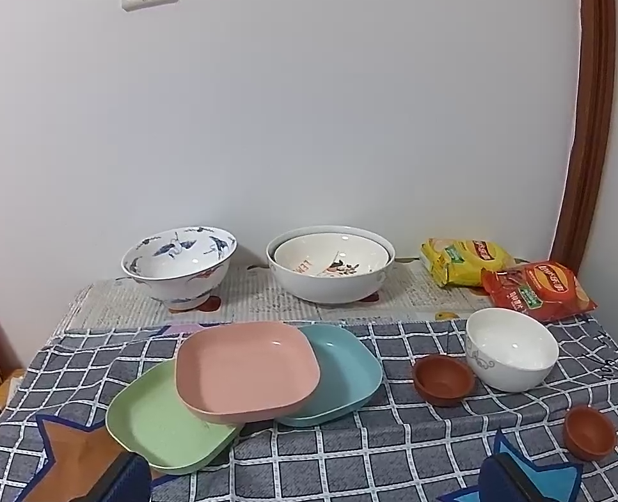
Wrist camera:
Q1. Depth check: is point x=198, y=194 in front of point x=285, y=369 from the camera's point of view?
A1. no

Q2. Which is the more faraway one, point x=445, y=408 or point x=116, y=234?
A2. point x=116, y=234

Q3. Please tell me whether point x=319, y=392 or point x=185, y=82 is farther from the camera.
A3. point x=185, y=82

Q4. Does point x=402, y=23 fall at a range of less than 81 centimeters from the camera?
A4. yes

